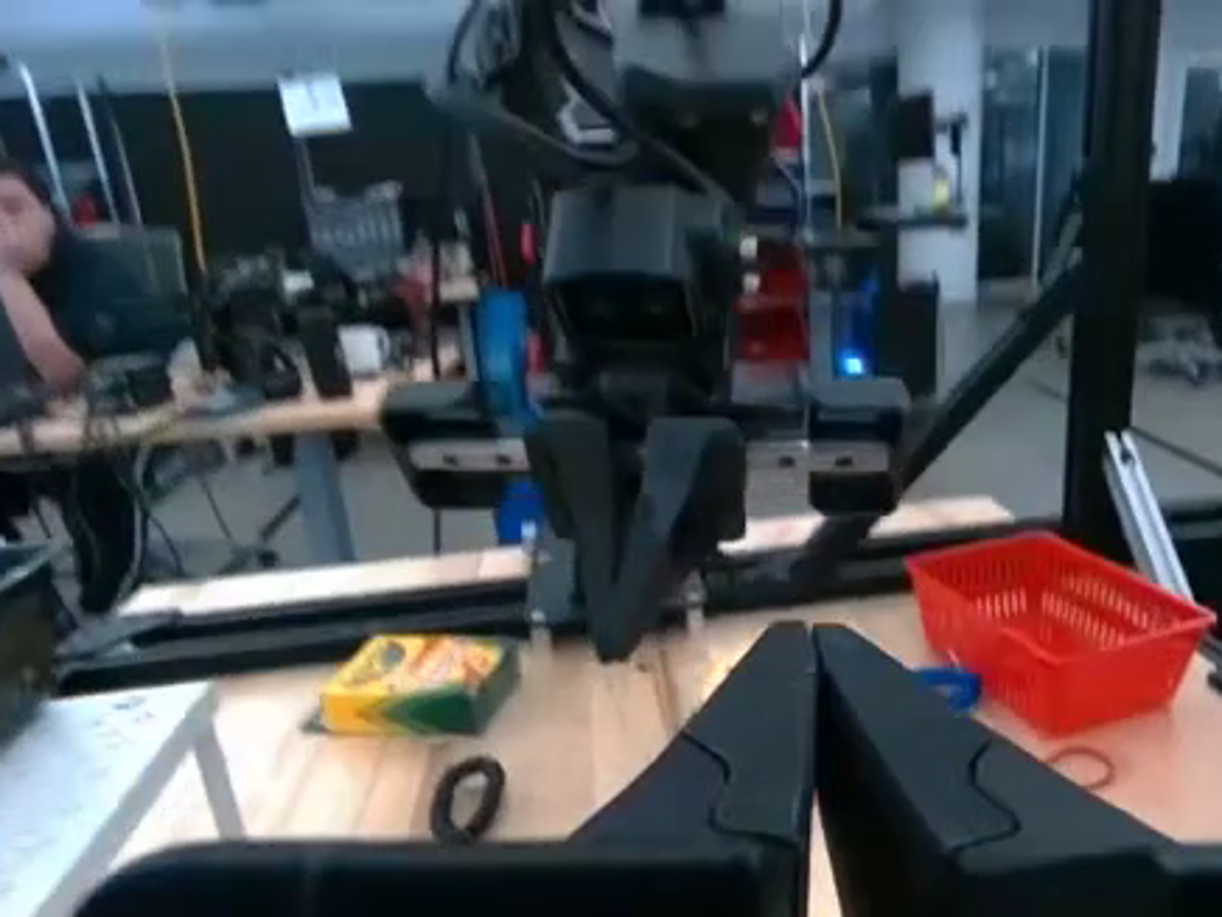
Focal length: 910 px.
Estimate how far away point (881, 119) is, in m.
3.652
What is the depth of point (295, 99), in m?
3.747
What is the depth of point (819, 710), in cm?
8.8
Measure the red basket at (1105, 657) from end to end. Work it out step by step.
Real size ≈ 17.1 cm
Edge pixels: (909, 559), (1170, 695)
Size in pixels = √((1170 - 909)² + (695 - 559)²) = 294 px
